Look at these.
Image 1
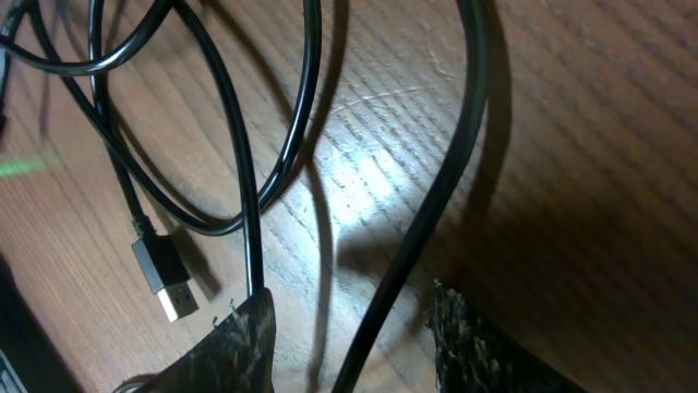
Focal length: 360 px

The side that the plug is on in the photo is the left.
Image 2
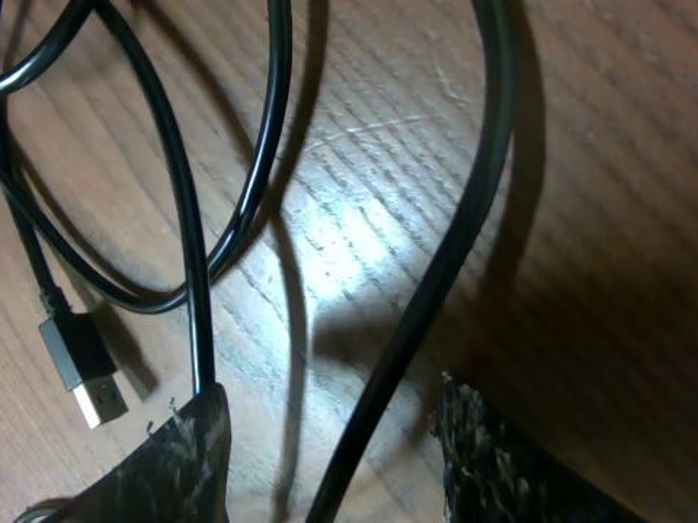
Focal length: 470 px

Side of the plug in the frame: left.
